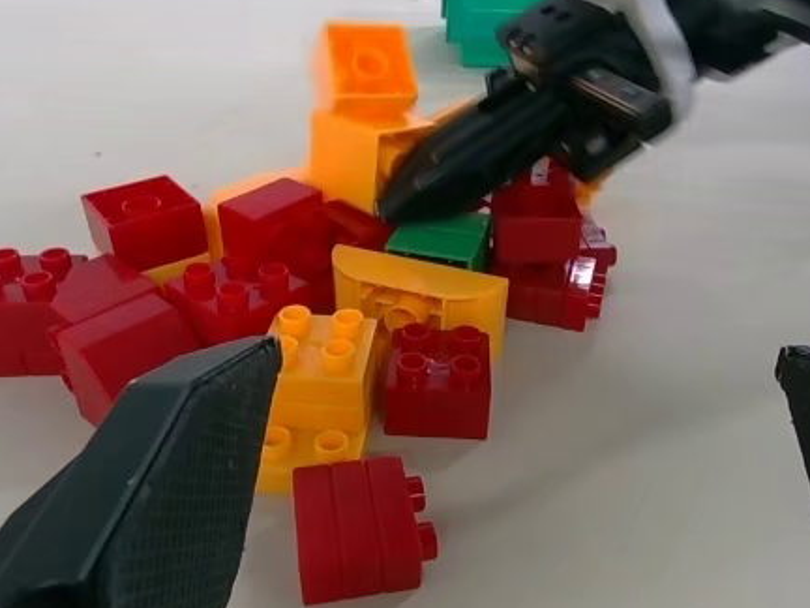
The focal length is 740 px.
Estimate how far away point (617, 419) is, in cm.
21.3
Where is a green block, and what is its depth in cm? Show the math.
Location: (443, 239)
Edges: (405, 225), (488, 243)
Size in pixels = sqrt((488 - 405)^2 + (243 - 225)^2) = 85 px
Real size: about 2.8 cm
Distance = focal length * real size / size in pixels = 740 * 2.8 / 85 = 24.4 cm
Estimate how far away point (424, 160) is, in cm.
24.2
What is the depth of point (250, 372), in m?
0.09
